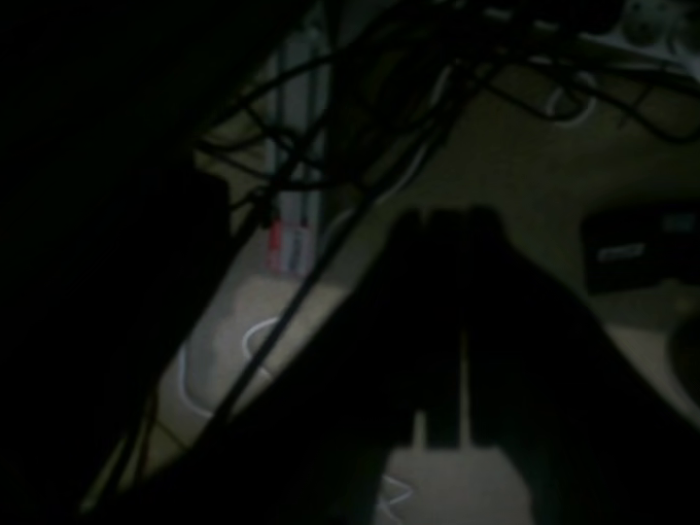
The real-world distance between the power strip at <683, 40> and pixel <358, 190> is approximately 15 inches.
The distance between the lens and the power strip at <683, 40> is 19 inches.
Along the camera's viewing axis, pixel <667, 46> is 20 inches out.
